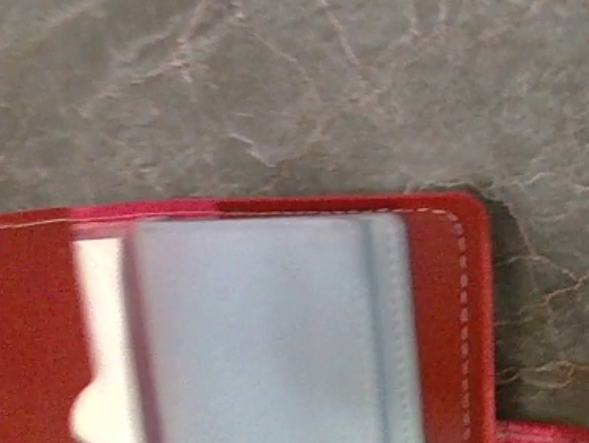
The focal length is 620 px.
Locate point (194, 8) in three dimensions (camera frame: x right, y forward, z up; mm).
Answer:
(-20, 133, 44)

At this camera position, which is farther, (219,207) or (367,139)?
(219,207)

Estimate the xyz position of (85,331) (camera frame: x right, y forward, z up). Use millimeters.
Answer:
(-50, 149, -27)

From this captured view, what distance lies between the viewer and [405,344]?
101mm

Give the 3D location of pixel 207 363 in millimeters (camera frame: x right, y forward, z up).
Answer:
(-18, 127, -29)

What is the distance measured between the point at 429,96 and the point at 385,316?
0.04 m

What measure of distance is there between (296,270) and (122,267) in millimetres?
48

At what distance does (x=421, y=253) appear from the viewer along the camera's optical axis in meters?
0.10

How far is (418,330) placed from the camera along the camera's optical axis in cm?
10.0

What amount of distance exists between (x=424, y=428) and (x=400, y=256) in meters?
0.03

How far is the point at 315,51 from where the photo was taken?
118 mm

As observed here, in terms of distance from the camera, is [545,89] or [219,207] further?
[219,207]

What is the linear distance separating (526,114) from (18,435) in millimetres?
131

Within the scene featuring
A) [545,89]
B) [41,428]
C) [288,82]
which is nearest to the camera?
[545,89]

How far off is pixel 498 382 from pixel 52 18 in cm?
13.3

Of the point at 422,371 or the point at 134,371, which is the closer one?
the point at 422,371

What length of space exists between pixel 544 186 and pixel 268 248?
49mm

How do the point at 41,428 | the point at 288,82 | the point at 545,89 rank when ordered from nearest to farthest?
the point at 545,89 → the point at 288,82 → the point at 41,428

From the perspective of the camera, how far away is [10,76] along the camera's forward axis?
0.17 meters

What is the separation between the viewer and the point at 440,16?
0.342ft

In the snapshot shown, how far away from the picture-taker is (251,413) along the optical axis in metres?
0.12

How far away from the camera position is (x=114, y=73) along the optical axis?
0.487 ft

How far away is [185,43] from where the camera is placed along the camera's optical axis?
0.14 m
